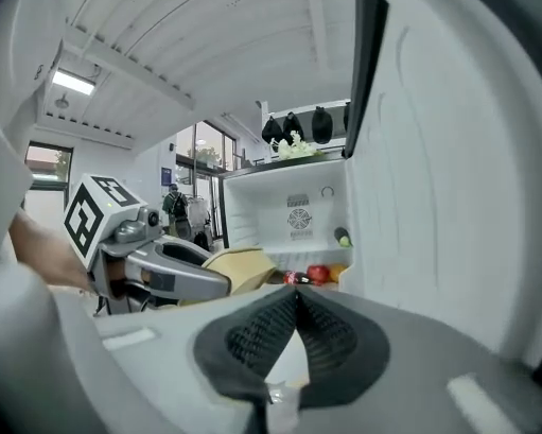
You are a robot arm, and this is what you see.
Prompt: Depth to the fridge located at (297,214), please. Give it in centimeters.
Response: 63.8 centimeters from the camera.

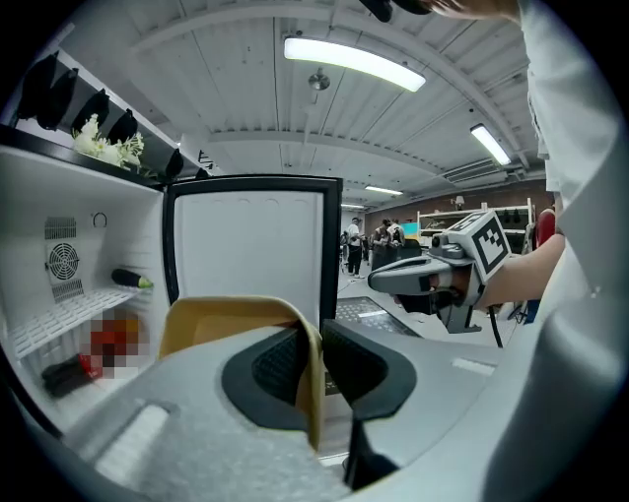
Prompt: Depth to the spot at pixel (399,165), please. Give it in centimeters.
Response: 309.3 centimeters from the camera.

